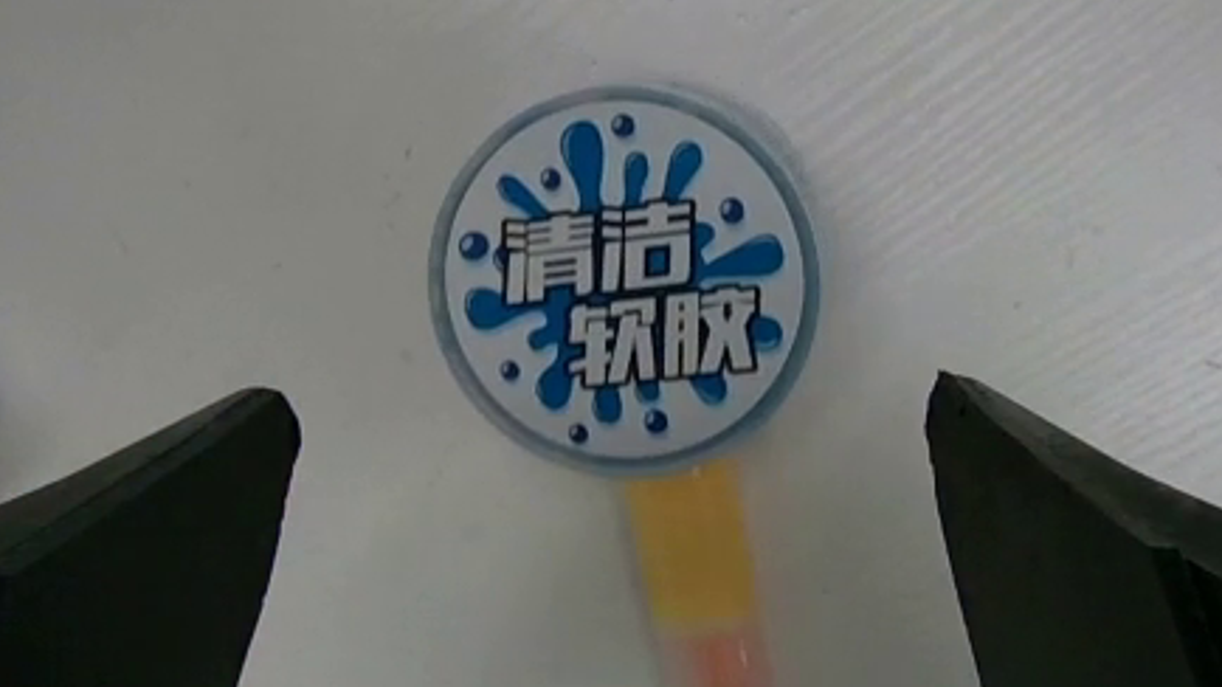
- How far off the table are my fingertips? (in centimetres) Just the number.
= 9.9
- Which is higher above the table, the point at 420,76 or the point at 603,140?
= point at 603,140
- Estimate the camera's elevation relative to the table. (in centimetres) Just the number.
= 24.1
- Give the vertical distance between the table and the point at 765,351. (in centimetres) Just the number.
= 7.0
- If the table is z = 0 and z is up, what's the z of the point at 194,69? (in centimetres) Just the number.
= 0.0
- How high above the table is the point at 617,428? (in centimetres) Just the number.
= 6.9
